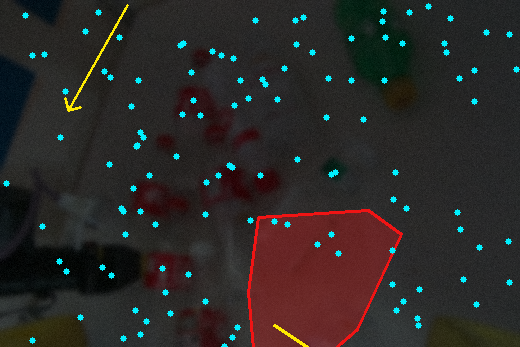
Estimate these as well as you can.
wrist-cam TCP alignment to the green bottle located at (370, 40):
Right: 11.7 centimetres, up: 7.1 centimetres.
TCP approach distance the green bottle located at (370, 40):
32.0 centimetres.
